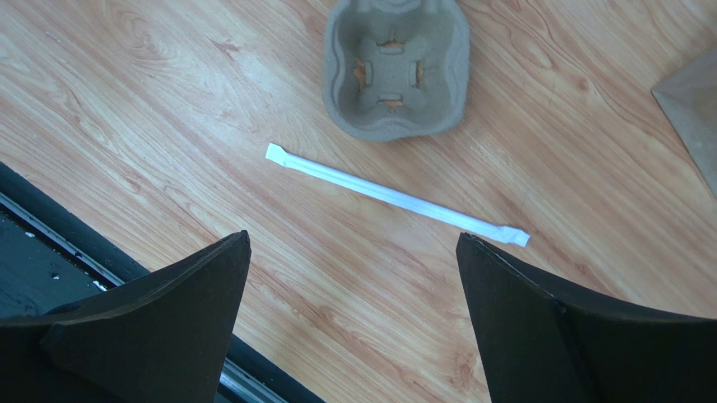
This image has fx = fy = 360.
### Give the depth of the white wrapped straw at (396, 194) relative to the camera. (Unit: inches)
12.3 inches

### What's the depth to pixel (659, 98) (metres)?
0.293 metres

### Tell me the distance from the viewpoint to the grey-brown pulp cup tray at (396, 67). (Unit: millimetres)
294 millimetres

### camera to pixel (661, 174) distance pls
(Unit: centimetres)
30.8 centimetres

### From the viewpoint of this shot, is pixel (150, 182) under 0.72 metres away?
Yes

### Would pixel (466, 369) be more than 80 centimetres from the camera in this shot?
No

